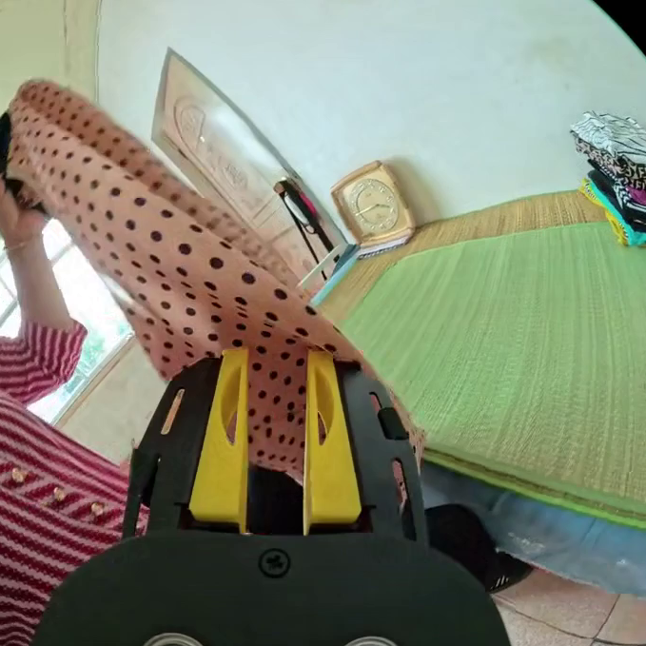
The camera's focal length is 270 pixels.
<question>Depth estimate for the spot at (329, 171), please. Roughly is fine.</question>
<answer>approximately 129 cm</answer>
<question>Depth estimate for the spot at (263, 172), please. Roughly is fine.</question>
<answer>approximately 155 cm</answer>
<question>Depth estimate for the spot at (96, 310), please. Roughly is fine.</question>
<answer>approximately 235 cm</answer>
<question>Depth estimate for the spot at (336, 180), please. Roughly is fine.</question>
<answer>approximately 131 cm</answer>
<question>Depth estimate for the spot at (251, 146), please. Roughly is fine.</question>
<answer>approximately 142 cm</answer>
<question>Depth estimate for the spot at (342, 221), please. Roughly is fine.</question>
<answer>approximately 137 cm</answer>
